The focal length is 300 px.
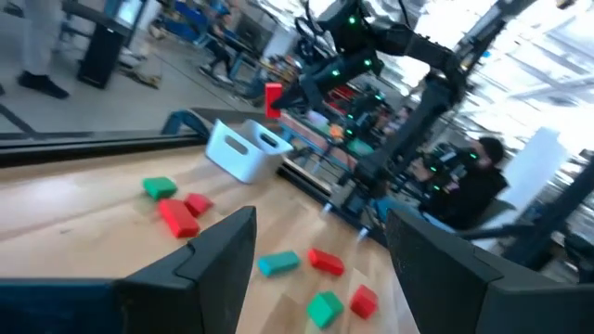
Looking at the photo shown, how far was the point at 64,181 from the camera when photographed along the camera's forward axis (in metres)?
0.35

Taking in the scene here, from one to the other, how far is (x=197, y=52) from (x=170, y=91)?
1.38 metres

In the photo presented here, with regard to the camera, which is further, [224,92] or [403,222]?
[224,92]

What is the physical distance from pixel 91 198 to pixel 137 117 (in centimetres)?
279.4

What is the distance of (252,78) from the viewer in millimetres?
4938

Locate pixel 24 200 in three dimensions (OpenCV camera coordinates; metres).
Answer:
(-0.276, 0.031, 0.299)

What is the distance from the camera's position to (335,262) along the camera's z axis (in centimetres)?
50.9

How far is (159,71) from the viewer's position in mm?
4366

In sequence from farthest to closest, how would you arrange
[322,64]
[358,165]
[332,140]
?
[332,140] > [358,165] > [322,64]

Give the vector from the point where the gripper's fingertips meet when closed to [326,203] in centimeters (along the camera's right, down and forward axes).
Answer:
(6.0, 6.7, 66.5)

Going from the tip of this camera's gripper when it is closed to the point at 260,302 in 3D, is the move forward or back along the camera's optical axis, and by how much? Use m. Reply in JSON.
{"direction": "forward", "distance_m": 0.246}

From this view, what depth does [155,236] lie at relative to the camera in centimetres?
35.6

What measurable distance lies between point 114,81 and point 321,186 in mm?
3322

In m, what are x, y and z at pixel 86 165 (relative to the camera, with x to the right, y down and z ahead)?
(-0.283, -0.006, 0.398)

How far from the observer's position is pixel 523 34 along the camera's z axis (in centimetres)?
333.6

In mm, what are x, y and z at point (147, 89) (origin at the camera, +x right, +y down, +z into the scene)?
(-1822, -966, 3586)

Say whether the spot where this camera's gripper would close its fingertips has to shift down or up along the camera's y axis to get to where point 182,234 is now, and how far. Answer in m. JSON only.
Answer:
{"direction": "down", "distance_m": 0.061}

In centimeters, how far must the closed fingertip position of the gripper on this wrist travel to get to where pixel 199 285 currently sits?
6.0

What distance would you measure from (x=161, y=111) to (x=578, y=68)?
4.59 meters

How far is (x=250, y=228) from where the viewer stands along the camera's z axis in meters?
0.09

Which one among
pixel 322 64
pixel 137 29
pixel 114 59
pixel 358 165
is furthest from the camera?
pixel 137 29

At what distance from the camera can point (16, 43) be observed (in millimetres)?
2672

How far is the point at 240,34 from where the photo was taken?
15.586ft

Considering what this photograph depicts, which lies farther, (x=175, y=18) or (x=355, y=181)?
(x=175, y=18)

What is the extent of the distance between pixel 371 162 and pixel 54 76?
9.980 ft

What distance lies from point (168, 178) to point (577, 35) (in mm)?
4395
